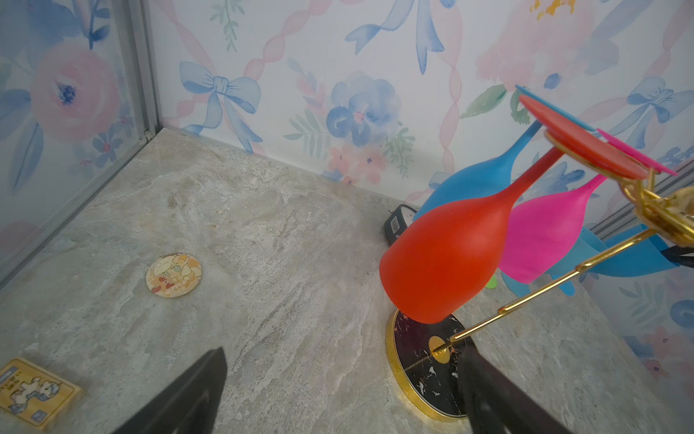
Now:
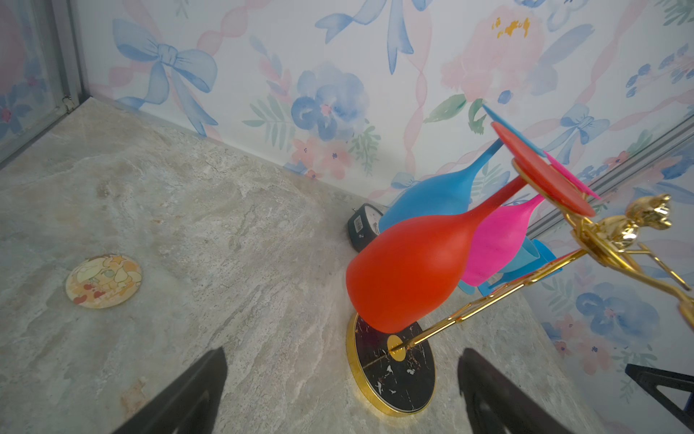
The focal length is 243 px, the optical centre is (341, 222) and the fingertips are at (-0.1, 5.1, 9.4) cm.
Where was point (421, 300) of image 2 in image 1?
[455, 287]
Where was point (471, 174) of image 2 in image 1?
[509, 159]
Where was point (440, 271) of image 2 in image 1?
[474, 254]
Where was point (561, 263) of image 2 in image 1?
[622, 245]
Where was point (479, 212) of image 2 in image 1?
[514, 190]
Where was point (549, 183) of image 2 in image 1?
[593, 152]
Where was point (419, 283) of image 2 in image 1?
[452, 268]
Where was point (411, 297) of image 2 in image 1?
[444, 285]
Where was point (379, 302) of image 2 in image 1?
[412, 292]
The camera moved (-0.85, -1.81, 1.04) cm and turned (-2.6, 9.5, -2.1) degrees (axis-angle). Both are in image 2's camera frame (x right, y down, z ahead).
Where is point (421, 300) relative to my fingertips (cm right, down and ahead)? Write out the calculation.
Same point in image 1: (455, 287)
Lens distortion: small
Without the rotation = (455, 287) rotated by (2.6, -9.5, 2.1) degrees = (406, 275)
Disparity in y = 275 − 300 = -25 px
Pixels from centre = 275 − 222 = 53 px
Depth = (focal length × move down − pixels from centre × move ahead) ÷ disparity = (243 × (-1.81) − 53 × 1.04) ÷ (-25) = (-439.83 − 55.12) ÷ (-25) = -494.95 ÷ (-25) = 19.8 cm
Right of the camera ≈ 6.5 cm
Down from the camera ≈ 5.9 cm
Offset = (right, down, depth) − fingertips = (6.5, 5.9, 19.8) − (-0.1, 5.1, 9.4) = (6.6, 0.8, 10.4) cm
Is that point where the fingertips would close? no
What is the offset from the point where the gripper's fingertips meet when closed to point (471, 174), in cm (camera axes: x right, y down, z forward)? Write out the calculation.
Same point in image 1: (509, 159)
Lens distortion: small
Without the rotation = (509, 159) rotated by (2.6, -9.5, 2.1) degrees = (459, 159)
Disparity in y = 159 − 174 = -15 px
Pixels from centre = 159 − 222 = -63 px
Depth = (focal length × move down − pixels from centre × move ahead) ÷ disparity = (243 × (-1.81) − (-63) × 1.04) ÷ (-15) = (-439.83 − (-65.52)) ÷ (-15) = -374.31 ÷ (-15) = 25.0 cm
Right of the camera ≈ 13.4 cm
Down from the camera ≈ -4.6 cm
Offset = (right, down, depth) − fingertips = (13.4, -4.6, 25.0) − (-0.1, 5.1, 9.4) = (13.5, -9.7, 15.6) cm
Is that point where the fingertips would close? no
